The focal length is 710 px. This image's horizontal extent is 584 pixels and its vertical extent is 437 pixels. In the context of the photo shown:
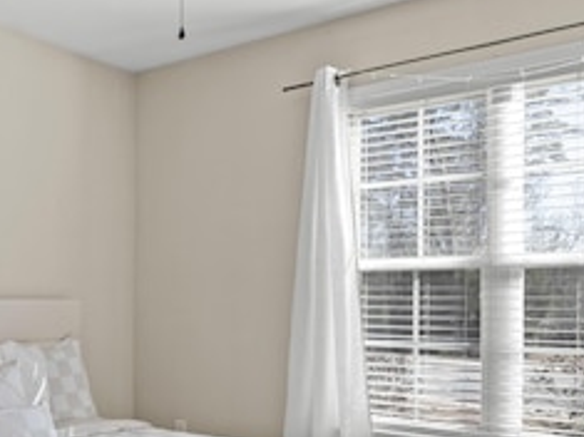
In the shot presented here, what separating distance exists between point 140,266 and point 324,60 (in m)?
1.56

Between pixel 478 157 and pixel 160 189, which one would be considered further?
pixel 160 189

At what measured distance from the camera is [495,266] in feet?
10.9

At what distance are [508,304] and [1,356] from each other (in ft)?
7.15

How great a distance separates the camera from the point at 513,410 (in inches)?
127

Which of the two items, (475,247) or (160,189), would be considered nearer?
(475,247)

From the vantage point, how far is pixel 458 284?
341 cm

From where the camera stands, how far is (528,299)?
3.26m

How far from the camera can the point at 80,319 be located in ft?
12.5

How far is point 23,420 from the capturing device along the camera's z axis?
232cm

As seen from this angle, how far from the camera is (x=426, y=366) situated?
11.3 ft

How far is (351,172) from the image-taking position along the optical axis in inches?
145

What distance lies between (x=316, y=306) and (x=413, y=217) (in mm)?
600

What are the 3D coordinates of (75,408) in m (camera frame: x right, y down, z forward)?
(-1.03, 0.91, 3.19)

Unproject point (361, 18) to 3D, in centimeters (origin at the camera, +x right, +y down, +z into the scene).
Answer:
(28, -93, 372)

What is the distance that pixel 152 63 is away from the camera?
13.9 ft

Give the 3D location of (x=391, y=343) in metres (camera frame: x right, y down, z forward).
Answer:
(0.45, 0.62, 3.54)

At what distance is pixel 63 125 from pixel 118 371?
147cm

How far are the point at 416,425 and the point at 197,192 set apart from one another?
1.71 meters

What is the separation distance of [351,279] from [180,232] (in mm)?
1114
